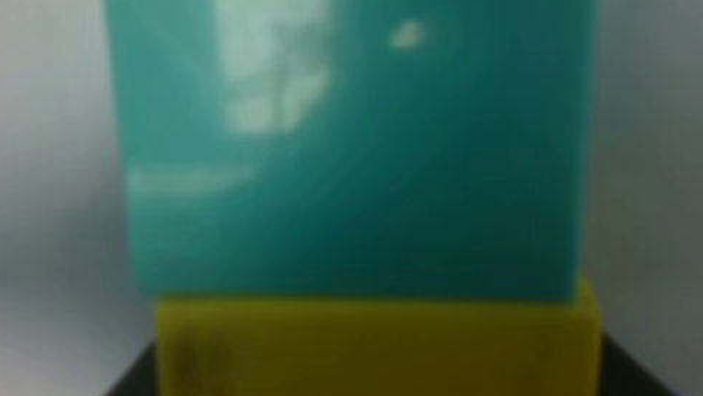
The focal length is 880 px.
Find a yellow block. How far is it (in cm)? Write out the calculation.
Pixel: (300, 385)
Opposite edges: (160, 379), (596, 379)
Size in the image = 596 - 160 = 436 px
True size ≈ 4.4 cm
Depth = focal length * true size / size in the image = 880 * 4.4 / 436 = 8.9 cm
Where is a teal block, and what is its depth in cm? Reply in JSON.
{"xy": [350, 19], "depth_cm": 7.7}
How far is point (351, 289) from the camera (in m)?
0.086
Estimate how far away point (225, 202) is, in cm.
8.4
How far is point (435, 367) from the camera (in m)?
0.087
